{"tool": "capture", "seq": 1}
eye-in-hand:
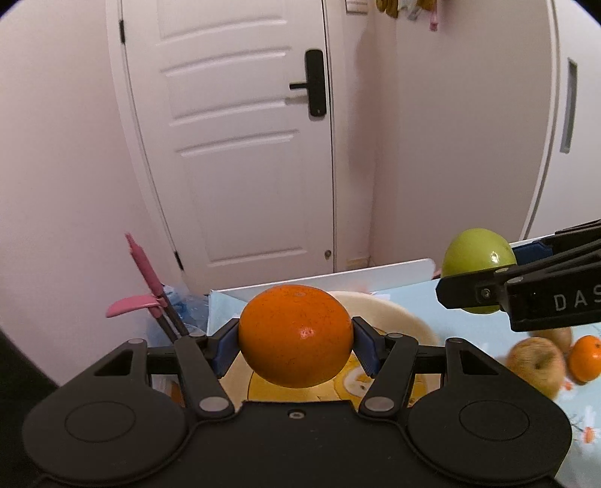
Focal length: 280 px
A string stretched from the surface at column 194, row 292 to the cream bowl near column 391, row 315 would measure 132.7 cm.
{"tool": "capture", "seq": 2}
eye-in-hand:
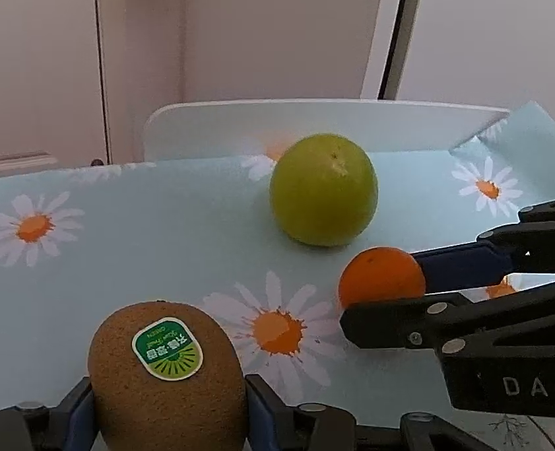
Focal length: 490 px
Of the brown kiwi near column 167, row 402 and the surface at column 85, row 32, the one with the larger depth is the surface at column 85, row 32.
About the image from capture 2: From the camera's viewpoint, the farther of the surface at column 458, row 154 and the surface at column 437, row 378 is the surface at column 458, row 154.
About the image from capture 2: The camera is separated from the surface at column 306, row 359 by 19.9 cm.
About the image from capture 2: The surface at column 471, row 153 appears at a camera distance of 34.3 cm.
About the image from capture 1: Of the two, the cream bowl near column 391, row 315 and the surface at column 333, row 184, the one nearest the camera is the cream bowl near column 391, row 315.
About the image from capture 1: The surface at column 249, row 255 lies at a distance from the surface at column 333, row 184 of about 51.6 cm.
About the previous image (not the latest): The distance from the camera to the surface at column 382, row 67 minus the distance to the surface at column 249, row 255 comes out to -51.2 cm.
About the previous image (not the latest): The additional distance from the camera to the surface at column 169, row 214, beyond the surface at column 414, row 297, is 81.4 cm.
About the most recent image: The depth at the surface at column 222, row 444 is 12.5 cm.
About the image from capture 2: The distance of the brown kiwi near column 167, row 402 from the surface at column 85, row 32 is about 108.0 cm.
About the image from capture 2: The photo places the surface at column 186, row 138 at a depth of 27.7 cm.
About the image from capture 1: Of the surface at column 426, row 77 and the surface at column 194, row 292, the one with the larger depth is the surface at column 194, row 292.
